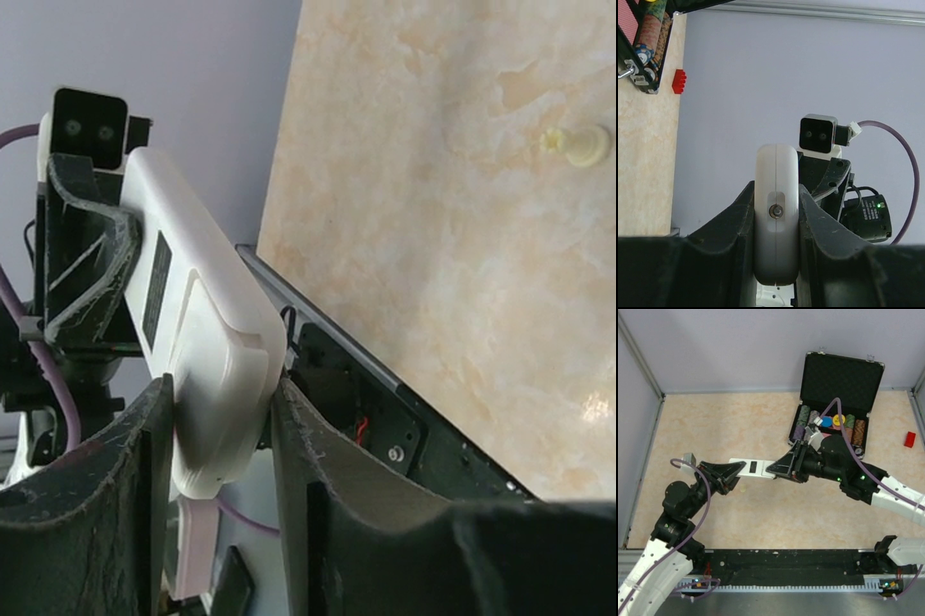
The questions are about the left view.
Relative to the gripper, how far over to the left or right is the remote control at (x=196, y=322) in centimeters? left: 0.7 centimeters
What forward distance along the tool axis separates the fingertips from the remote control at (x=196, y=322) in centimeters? ~1.0 centimeters
